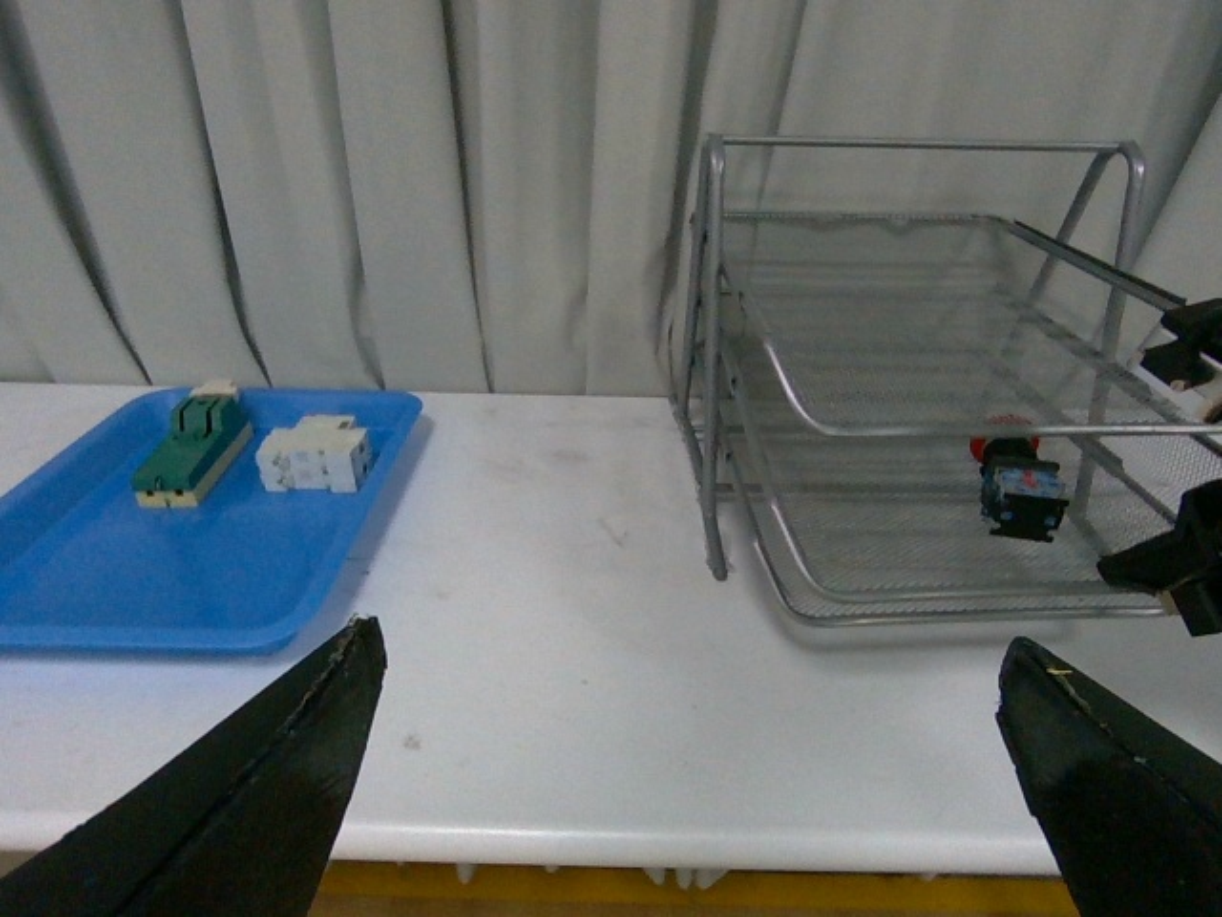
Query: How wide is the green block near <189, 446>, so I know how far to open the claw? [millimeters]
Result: Close to 56 mm.
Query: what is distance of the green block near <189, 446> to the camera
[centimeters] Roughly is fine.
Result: I'd estimate 58 cm.
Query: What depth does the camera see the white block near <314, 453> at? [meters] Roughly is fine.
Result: 0.57 m from the camera.
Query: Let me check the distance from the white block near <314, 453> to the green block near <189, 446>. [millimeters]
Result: 104 mm
